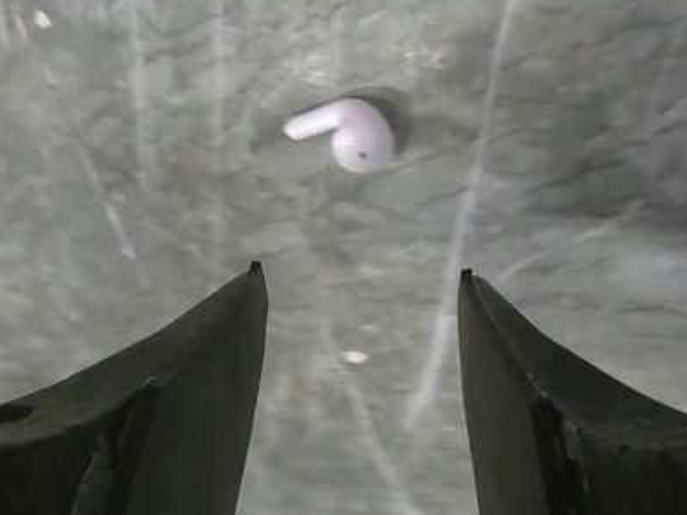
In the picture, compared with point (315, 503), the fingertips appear higher.
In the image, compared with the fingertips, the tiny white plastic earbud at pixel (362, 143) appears higher.
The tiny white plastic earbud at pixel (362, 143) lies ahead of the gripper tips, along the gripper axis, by 3 centimetres.
